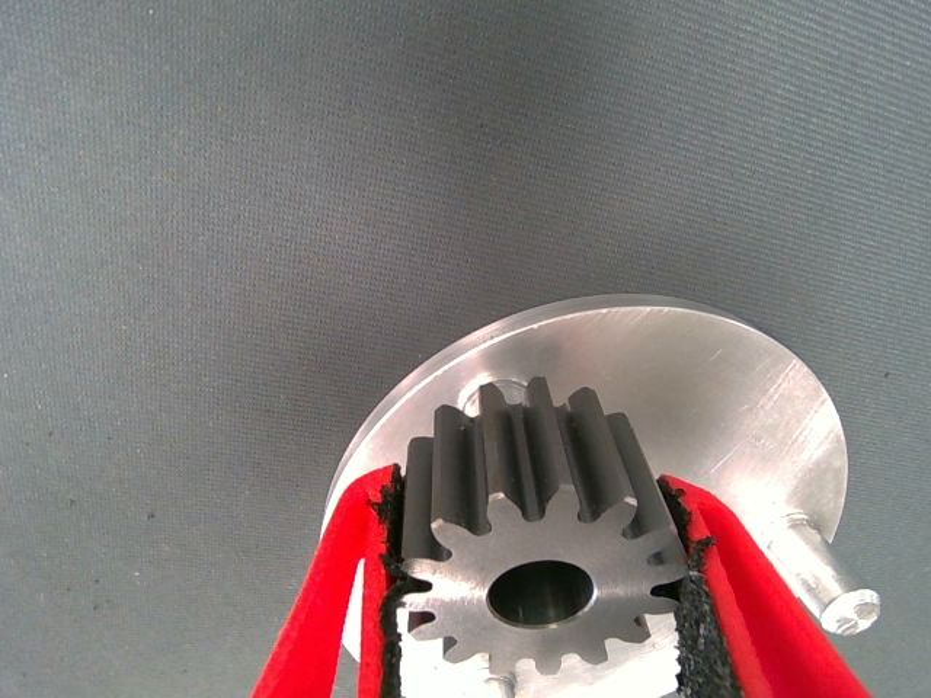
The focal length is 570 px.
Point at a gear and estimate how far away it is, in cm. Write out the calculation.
Pixel: (541, 538)
Endpoints: (403, 534), (669, 519)
Apparent size = √((669 − 403)² + (534 − 519)²) = 266 px
Actual size ≈ 3.6 cm
Distance from the camera = focal length × actual size ÷ apparent size = 570 × 3.6 ÷ 266 = 7.7 cm
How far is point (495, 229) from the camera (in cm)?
10.9
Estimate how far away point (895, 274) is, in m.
0.127
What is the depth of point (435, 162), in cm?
10.2
